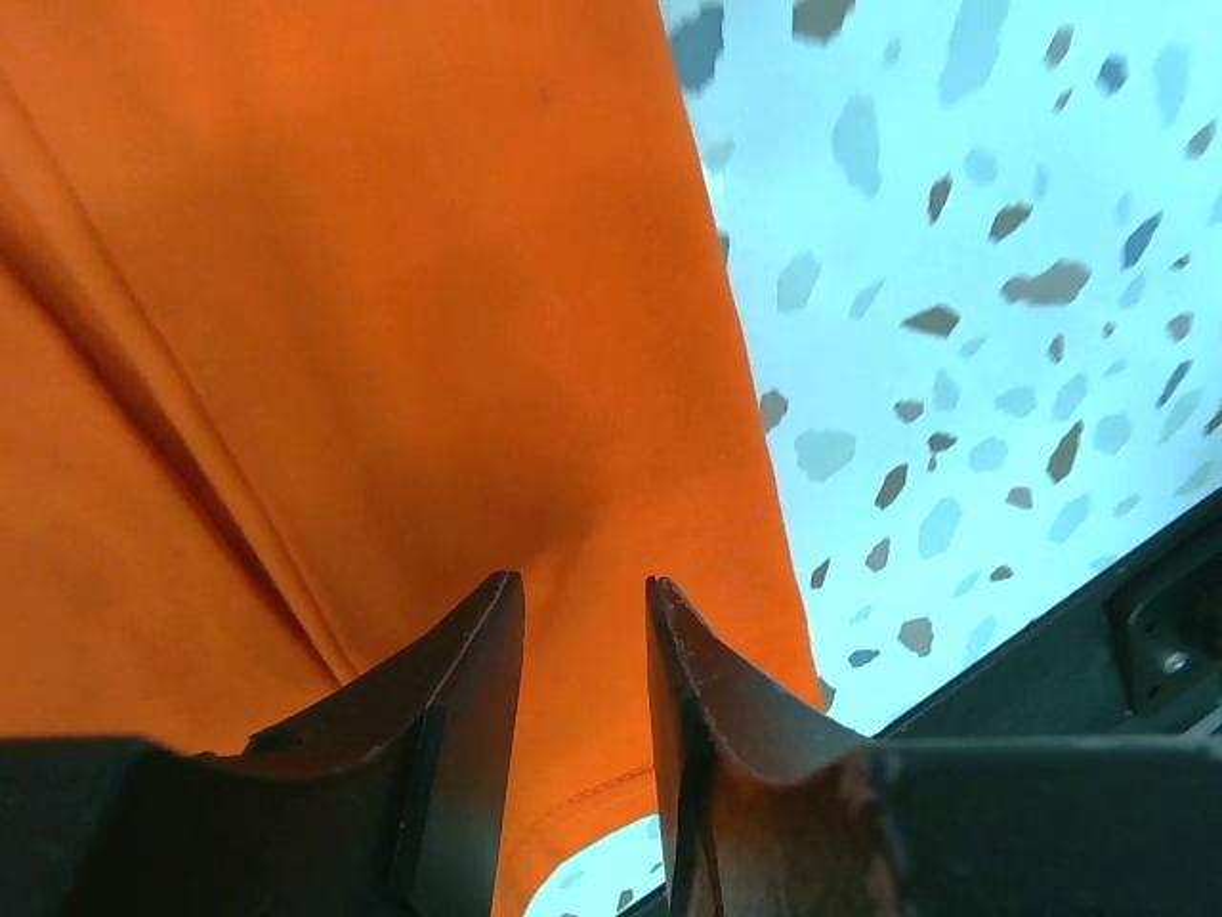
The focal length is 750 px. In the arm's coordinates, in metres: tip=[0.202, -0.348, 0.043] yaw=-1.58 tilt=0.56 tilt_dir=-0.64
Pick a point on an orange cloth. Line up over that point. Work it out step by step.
Orange cloth: at (371, 325)
Spot straight below the gripper: (549, 533)
Offset right in the picture ≈ -0.033 m
Offset up in the picture ≈ 0.051 m
Picture right, in the arm's axes = (cos(yaw), sin(yaw)) = (cos(-1.58), sin(-1.58)) = (-0.009, -1.000)
Picture up, in the arm's axes = (-sin(yaw), cos(yaw)) = (1.000, -0.009)
Move = offset right × picture right + offset up × picture up = -0.033 × (-0.009, -1.000) + 0.051 × (1.000, -0.009) = (0.051, 0.033) m
Goal = tip + move = (0.202, -0.348) + (0.051, 0.033) = (0.253, -0.315) m
Distance to move = √(0.051² + 0.033²) = 0.061 m
Lined up before moving (within 0.02 m)? 0.061 ≥ 0.02, so no
